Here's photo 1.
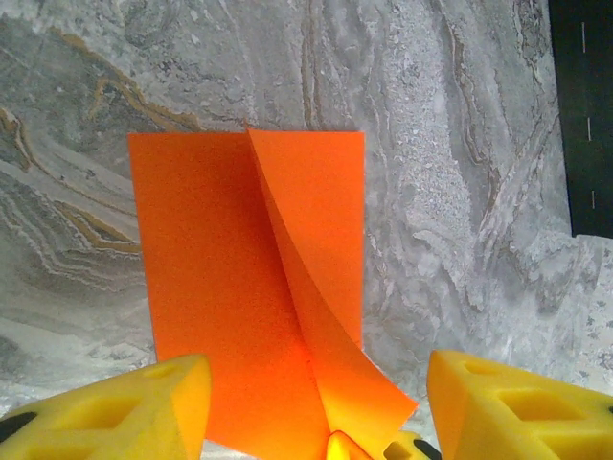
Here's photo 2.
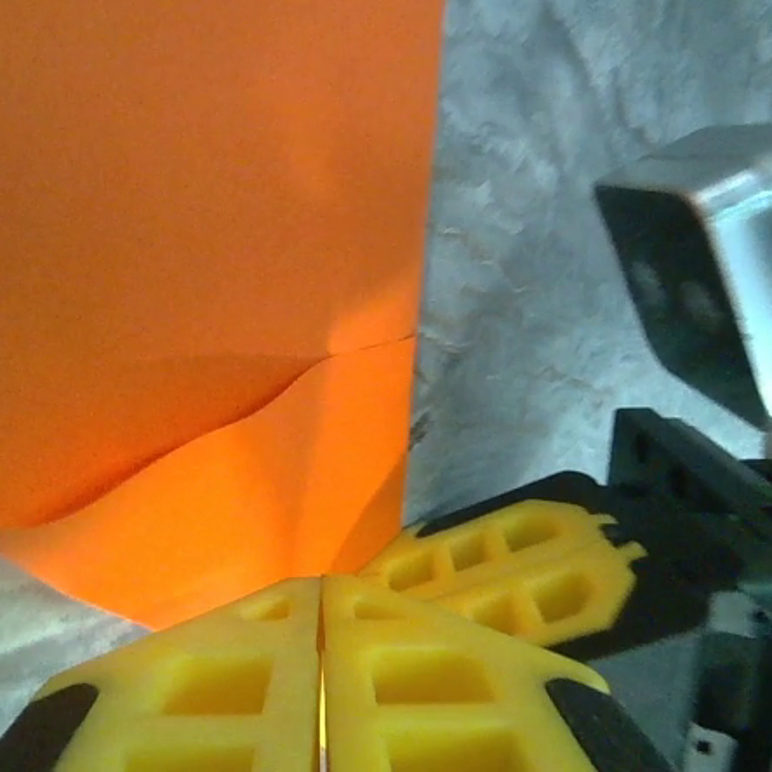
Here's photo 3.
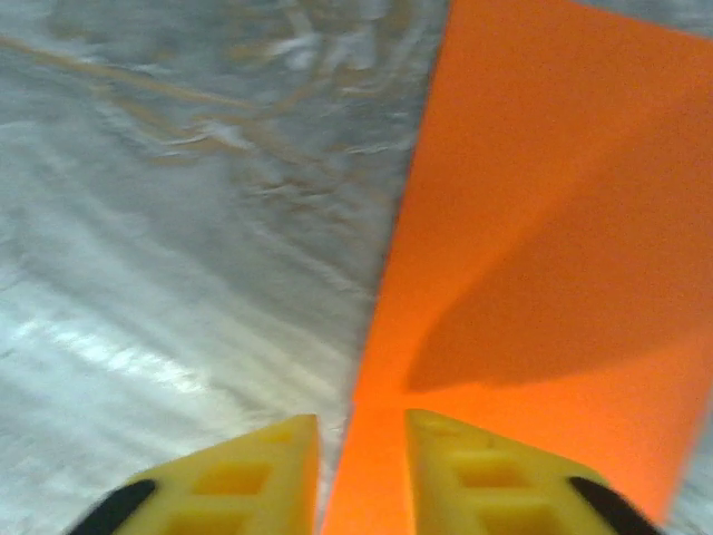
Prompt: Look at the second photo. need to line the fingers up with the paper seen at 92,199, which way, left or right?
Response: Easy: left.

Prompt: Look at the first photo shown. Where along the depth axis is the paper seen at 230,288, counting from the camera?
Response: I'd estimate 5.3 in.

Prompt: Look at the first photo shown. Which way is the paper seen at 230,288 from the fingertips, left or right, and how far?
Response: Probably 1.2 in to the left.

